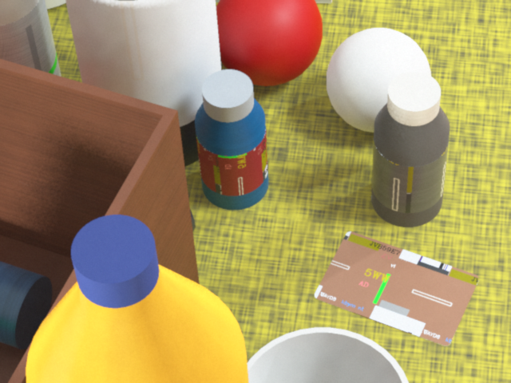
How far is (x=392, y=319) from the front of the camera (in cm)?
86.3

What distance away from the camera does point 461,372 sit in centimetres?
84.1

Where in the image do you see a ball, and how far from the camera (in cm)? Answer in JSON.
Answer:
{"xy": [370, 73], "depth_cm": 90.2}

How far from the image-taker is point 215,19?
34.69 inches

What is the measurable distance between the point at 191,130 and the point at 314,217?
0.094m

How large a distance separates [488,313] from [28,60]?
1.071 feet

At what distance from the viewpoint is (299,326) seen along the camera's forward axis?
864 millimetres

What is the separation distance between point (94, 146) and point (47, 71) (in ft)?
0.563

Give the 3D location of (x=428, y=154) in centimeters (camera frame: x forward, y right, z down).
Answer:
(85.0, 10.0, -2.2)

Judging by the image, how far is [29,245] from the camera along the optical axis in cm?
90.4

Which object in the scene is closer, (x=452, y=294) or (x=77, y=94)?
(x=77, y=94)

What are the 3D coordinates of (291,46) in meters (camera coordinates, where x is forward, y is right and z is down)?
(0.930, 0.023, -0.092)

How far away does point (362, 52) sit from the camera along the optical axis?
90.7 centimetres

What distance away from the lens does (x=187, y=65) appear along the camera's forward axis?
87.1 cm

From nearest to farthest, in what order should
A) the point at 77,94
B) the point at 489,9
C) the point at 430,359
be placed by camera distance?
1. the point at 77,94
2. the point at 430,359
3. the point at 489,9

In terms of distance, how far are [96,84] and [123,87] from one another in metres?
0.022

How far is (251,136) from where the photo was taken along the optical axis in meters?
0.869

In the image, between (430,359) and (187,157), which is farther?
(187,157)
